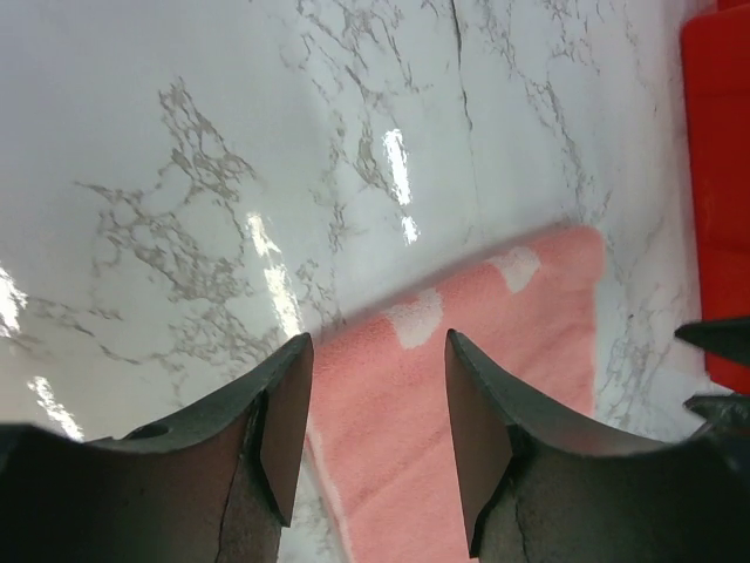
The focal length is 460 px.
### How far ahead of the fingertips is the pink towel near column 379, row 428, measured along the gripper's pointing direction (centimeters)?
approx. 2.2 cm

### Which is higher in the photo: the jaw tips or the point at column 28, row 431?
the jaw tips

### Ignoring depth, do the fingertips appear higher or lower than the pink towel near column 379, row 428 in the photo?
higher

